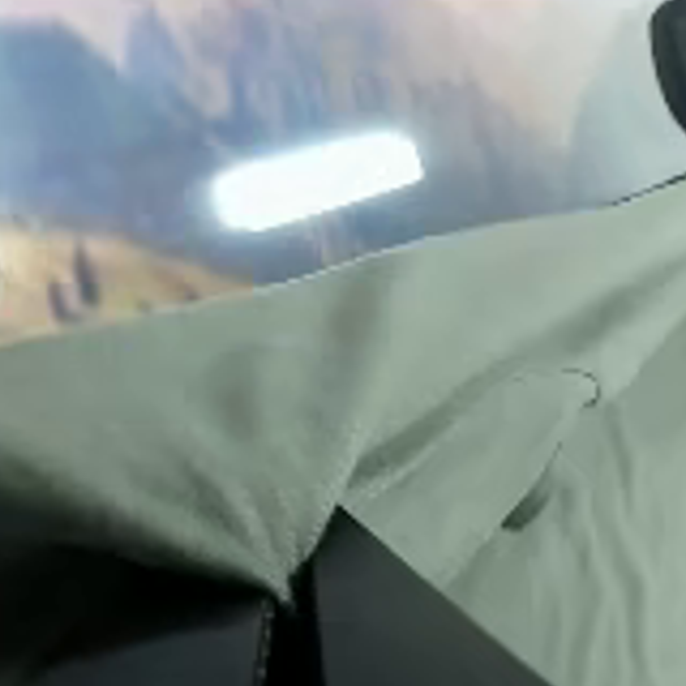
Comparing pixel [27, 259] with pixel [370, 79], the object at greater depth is pixel [370, 79].
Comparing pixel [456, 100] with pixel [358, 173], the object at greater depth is pixel [456, 100].
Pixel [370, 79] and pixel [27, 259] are 18 cm apart.
